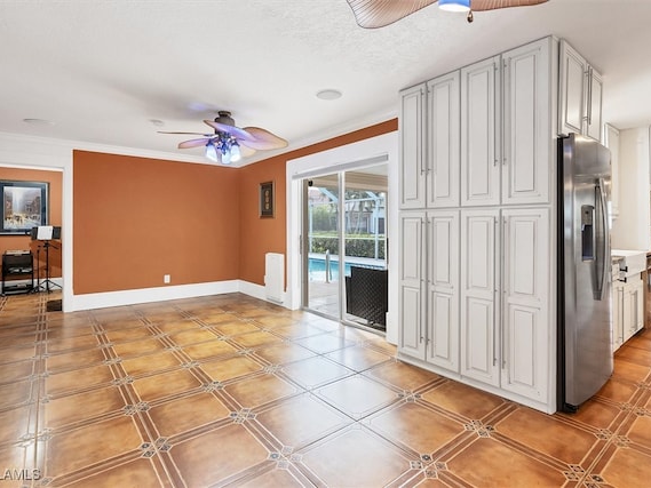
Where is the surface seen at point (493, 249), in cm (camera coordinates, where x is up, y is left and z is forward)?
(-4, -125, 278)

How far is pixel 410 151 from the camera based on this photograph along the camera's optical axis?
133 inches

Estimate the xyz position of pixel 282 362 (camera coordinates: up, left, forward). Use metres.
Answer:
(-1.10, 0.40, 3.45)

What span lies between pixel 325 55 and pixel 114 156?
4.49 m

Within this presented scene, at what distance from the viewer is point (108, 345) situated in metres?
3.95

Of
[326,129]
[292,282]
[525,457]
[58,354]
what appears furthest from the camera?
[292,282]

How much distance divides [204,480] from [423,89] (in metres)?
3.22

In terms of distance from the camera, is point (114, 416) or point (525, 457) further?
point (114, 416)

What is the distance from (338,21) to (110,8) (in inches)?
52.5

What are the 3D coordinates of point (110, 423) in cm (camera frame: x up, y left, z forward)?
(-114, 137, 239)

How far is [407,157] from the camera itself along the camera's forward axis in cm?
341

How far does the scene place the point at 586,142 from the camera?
257 centimetres

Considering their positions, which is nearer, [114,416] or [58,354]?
[114,416]

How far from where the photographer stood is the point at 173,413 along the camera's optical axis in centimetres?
252

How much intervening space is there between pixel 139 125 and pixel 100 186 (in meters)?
1.74

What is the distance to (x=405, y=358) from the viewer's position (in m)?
3.48

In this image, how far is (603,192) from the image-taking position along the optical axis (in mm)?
2727

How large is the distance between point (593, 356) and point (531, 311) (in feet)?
2.01

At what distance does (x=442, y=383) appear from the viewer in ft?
9.82

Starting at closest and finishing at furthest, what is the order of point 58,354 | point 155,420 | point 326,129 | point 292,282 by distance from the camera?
point 155,420
point 58,354
point 326,129
point 292,282

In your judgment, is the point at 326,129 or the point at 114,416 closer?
the point at 114,416

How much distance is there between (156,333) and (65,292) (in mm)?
2084

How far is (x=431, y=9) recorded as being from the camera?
7.11 ft
